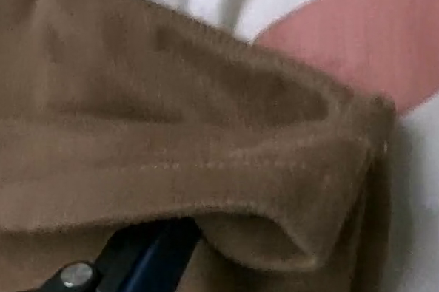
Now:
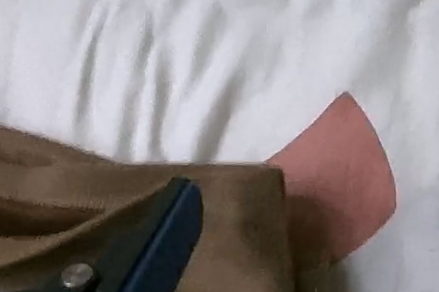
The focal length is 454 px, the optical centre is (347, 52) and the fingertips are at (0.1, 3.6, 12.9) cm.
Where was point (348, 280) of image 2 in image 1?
[411, 141]
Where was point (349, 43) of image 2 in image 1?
out of view
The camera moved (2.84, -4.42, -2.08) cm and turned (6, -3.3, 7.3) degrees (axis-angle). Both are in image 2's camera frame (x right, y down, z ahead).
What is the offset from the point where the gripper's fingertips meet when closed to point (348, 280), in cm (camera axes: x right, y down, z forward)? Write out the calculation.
In image 1: (411, 141)
Lens distortion: large, but it has little effect on this depth
With the camera's turn undone = (411, 141) rotated by (-6, 3.3, -7.3) degrees = (454, 182)
Disparity in x = 454 - 348 = 106 px
Pixels from centre = 454 - 347 = 107 px
Depth = (focal length * move right - pixels from centre * move ahead) / disparity = (454 * 2.84 - 107 * (-2.08)) / 106 = (1289.36 - (-222.56)) / 106 = 1511.92 / 106 = 14.3 cm
Right of the camera: about 0.0 cm
Down from the camera: about 7.9 cm
From the fingertips = (right, down, depth) - fingertips = (0.0, 7.9, 14.3) - (0.1, 3.6, 12.9) = (-0.1, 4.3, 1.4) cm
Between the fingers? no
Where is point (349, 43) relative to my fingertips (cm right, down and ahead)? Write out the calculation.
In image 1: out of view, so can't triangulate
Estimated depth: about 18.2 cm
Right of the camera = (x - centre x) * depth / focal length = (349 - 347) * 18.2 / 454 = 0.1 cm
Down from the camera = (y - centre y) * depth / focal length = (43 - 52) * 18.2 / 454 = -0.4 cm
From the fingertips = (right, down, depth) - fingertips = (0.1, -0.4, 18.2) - (0.1, 3.6, 12.9) = (0.0, -4.0, 5.3) cm
Between the fingers? no
